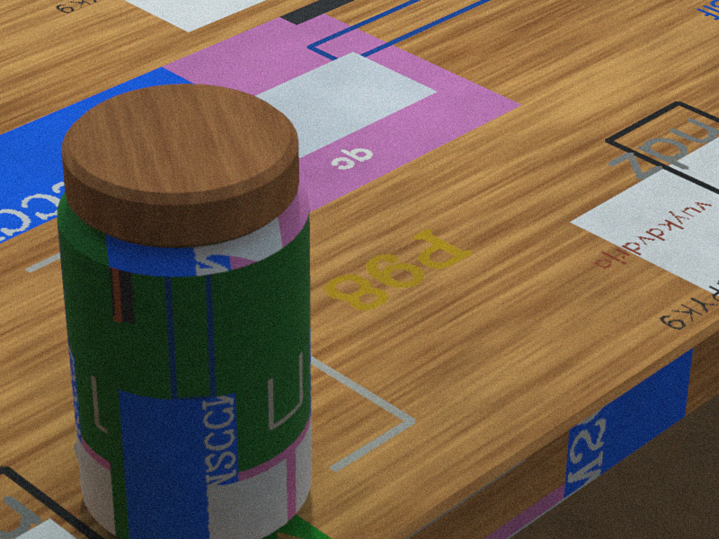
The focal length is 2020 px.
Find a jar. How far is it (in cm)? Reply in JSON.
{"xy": [188, 313], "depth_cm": 47.3}
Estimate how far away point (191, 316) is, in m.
0.474
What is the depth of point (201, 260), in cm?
46.9
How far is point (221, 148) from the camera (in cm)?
47.7
